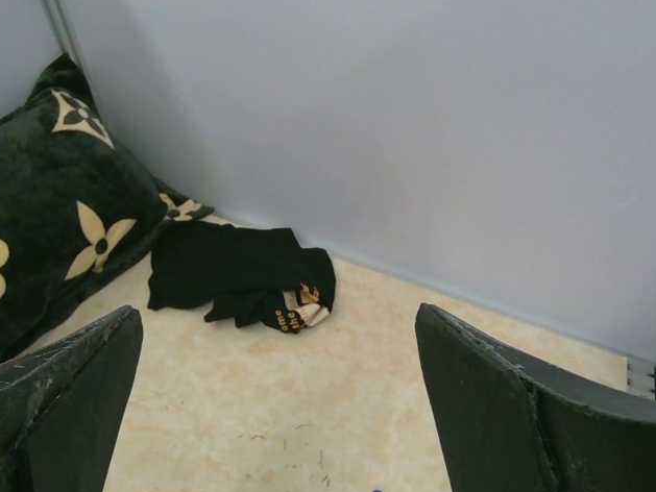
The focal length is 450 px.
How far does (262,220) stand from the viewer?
3.197ft

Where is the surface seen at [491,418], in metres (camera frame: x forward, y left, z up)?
(0.098, -0.034, -0.037)

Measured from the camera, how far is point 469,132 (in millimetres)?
664

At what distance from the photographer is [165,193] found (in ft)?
3.258

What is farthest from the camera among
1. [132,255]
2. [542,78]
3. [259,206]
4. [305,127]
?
[259,206]

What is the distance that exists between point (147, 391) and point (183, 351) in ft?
0.277

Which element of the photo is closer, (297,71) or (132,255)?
(297,71)

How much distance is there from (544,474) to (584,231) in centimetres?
69.6

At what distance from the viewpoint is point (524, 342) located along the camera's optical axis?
0.780 meters

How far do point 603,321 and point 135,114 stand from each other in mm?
972

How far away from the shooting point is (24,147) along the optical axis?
733 millimetres

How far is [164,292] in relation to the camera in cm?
80.1

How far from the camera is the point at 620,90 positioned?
557mm

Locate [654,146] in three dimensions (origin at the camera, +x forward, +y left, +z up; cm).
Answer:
(57.9, -39.7, 12.1)

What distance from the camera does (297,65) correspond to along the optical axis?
70.8cm

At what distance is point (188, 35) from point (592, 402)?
83.4 cm

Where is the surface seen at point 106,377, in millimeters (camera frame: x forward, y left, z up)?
(112, 57, -34)

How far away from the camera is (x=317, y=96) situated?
2.394 ft

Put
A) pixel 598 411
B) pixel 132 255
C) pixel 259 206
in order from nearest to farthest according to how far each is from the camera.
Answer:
1. pixel 598 411
2. pixel 132 255
3. pixel 259 206

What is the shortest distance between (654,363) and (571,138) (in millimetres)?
428

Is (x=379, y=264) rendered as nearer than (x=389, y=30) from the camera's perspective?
No

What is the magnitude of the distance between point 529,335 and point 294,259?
1.417 feet

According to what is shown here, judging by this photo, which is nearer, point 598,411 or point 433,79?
point 598,411
